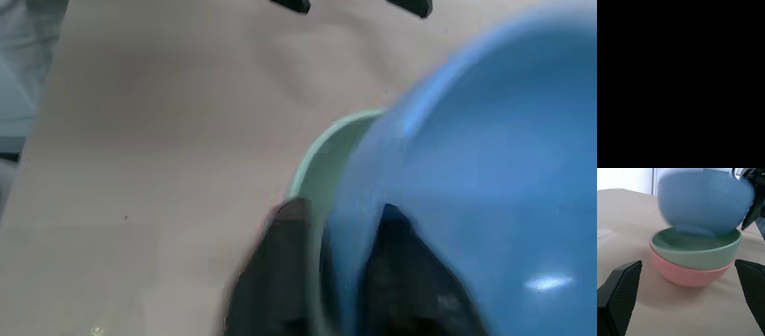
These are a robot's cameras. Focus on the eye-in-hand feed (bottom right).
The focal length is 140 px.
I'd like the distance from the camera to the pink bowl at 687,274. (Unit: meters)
Maybe 0.161 meters.

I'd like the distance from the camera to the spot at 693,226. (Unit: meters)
Maybe 0.197 meters.

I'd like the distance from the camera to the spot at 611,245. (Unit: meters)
Maybe 0.297 meters.

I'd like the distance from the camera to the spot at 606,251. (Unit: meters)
Maybe 0.273 meters.

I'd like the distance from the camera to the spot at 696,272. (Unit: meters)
Maybe 0.157 meters.

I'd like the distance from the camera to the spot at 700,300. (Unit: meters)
Maybe 0.191 meters.

